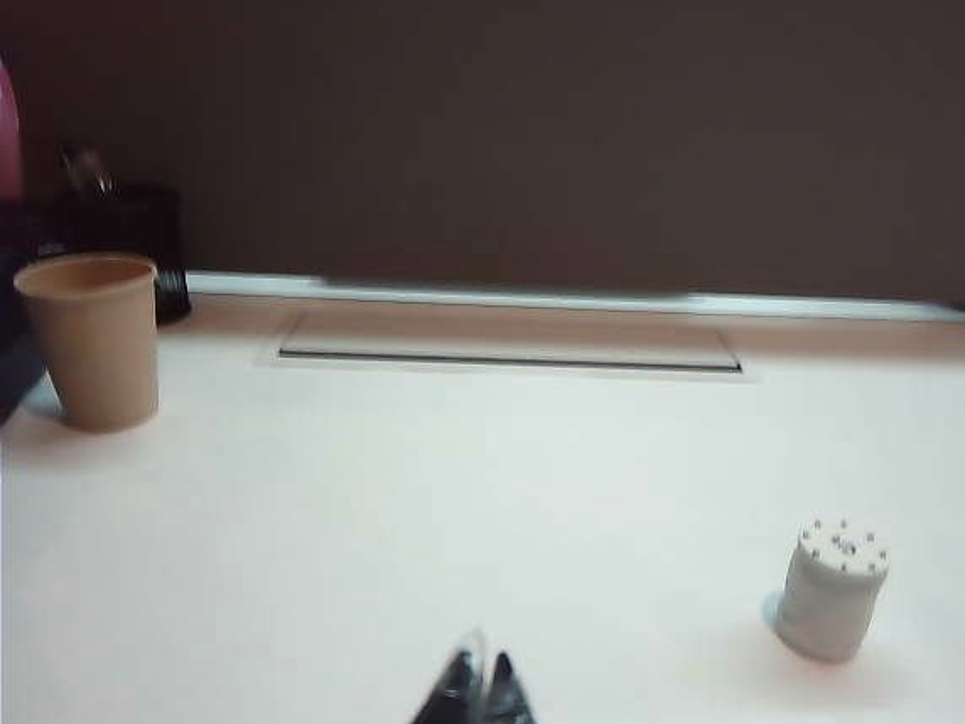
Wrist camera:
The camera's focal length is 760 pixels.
You're trying to reach the tan paper cup. Move left or right?
Answer: left
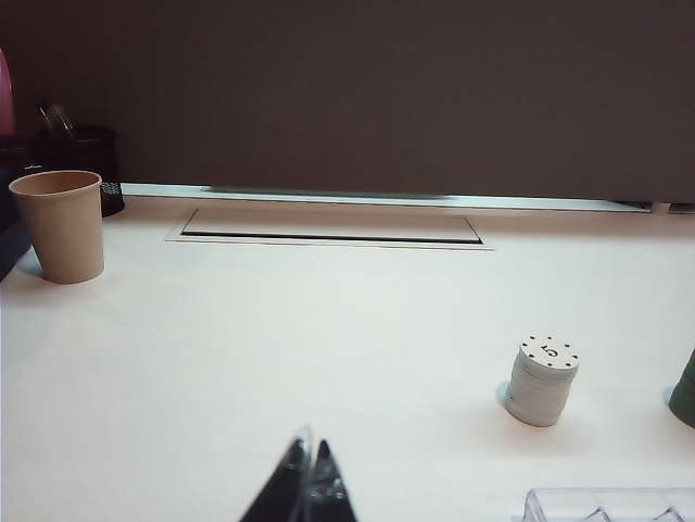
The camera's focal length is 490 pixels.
You're trying to reach the paper cup. Move left or right?
Answer: left
